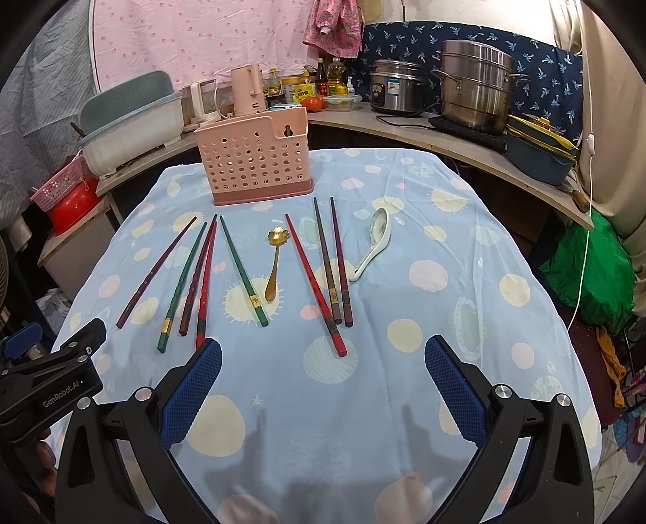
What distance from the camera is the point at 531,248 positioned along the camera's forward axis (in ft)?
1.962

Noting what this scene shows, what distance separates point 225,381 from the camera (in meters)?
0.189

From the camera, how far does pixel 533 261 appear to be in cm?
58.9

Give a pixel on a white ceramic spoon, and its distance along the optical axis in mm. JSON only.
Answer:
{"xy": [374, 242], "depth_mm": 313}

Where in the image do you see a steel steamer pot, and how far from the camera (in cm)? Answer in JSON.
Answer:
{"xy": [477, 87], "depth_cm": 50.7}

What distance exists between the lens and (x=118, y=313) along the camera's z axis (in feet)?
0.795

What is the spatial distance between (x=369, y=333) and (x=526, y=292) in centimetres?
20.3

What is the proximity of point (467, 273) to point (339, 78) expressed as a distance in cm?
124.4

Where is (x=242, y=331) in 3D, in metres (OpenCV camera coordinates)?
(-0.079, 0.058, 0.228)

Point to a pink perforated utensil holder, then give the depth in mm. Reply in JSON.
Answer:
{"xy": [253, 157], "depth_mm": 362}

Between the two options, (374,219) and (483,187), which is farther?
(483,187)

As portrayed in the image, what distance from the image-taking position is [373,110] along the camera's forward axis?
0.975 meters

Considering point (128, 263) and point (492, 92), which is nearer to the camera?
point (128, 263)

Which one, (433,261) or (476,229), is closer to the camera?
(433,261)

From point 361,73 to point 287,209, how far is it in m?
1.337

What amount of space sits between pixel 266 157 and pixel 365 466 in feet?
1.354

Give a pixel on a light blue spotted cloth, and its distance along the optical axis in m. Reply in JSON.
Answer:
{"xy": [444, 250], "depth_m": 0.291}

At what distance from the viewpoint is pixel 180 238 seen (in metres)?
0.351

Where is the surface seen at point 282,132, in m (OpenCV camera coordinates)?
(-0.075, -0.244, 0.389)

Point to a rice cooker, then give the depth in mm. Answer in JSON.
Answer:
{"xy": [398, 87], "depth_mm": 787}

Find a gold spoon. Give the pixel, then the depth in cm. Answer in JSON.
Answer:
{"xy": [275, 260], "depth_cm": 30.2}

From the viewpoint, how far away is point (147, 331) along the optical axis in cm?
22.4

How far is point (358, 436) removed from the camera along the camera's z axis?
0.503 ft
